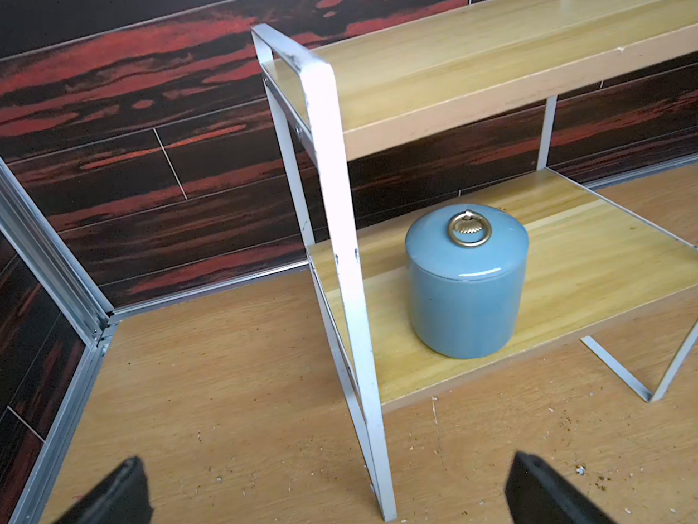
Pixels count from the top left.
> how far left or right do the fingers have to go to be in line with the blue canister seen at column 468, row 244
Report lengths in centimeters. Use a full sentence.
The side-to-side move that centers the gripper on the blue canister is 8.3 cm to the right.
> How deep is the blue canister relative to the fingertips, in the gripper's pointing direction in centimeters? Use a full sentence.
Moving straight along its axis, the tool tip reaches the level of the blue canister after 13.5 cm.
